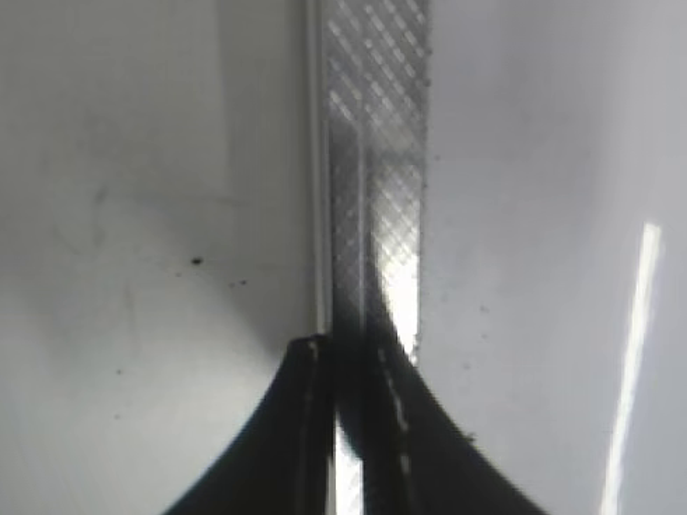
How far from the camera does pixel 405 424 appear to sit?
0.09 meters

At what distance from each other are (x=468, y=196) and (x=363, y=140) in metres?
0.02

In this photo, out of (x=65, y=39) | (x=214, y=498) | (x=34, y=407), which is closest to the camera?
(x=214, y=498)

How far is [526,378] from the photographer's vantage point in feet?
0.46

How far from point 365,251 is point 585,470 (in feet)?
0.25

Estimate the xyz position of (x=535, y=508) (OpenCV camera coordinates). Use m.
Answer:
(0.019, 0.025, 0.073)

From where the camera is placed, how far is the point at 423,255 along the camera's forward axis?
0.401 feet

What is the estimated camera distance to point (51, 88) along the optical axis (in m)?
0.10

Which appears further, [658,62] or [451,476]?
[658,62]

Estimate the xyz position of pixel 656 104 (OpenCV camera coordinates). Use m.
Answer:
(0.054, -0.027, 0.120)

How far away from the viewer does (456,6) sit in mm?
105

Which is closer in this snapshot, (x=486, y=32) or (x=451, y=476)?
(x=451, y=476)

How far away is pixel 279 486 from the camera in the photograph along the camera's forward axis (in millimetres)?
77

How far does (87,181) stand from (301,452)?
0.177 feet

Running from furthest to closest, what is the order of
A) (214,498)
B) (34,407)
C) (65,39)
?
(34,407) → (65,39) → (214,498)

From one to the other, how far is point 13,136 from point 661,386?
0.13m

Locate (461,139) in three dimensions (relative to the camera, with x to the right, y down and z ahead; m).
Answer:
(0.020, -0.020, 0.114)

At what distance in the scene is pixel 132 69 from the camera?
10.0cm

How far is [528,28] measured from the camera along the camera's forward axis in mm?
109

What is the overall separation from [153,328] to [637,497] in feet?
0.37

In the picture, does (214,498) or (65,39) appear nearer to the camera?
(214,498)

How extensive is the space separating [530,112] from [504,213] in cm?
1.8

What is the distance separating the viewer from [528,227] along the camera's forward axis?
12.4 cm
